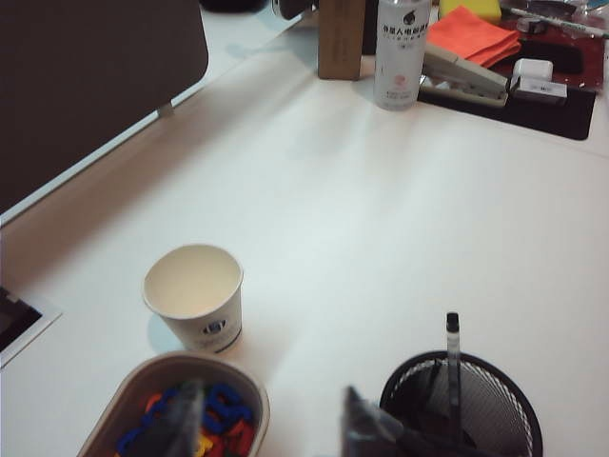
Which side should I shove the pen container at <500, 424> from, left or right, so it slides out of the frame across the more distant side edge? -> right
Nudging the white paper cup at <193, 286> so it sits nearer the image's vertical centre line means moving it which way, left or right? -> right
